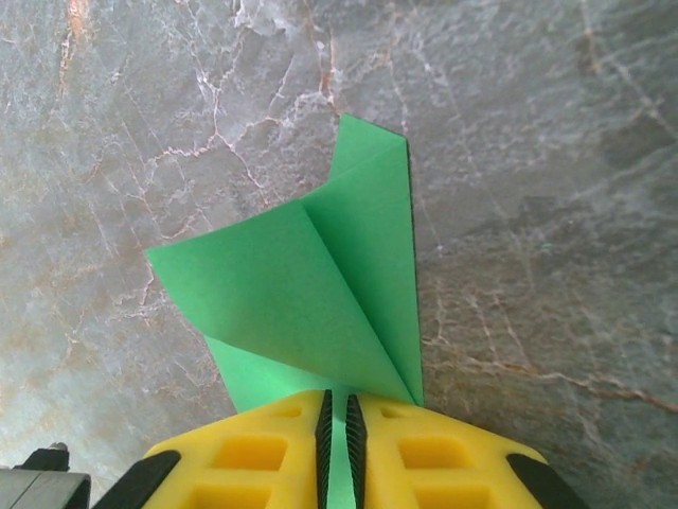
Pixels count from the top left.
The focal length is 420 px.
When the green paper located at (307,286) and the table located at (530,160) are compared by distance to the camera, the closer is the table.
Pixel (522,442) sits 71 millimetres from the camera.
The z-distance from the camera to pixel (228,126) is 89 millimetres.
The real-world distance between pixel (228,126) and the green paper located at (307,286) is approximately 39 millimetres.
From where the picture was taken, pixel (288,449) is about 65 millimetres away.
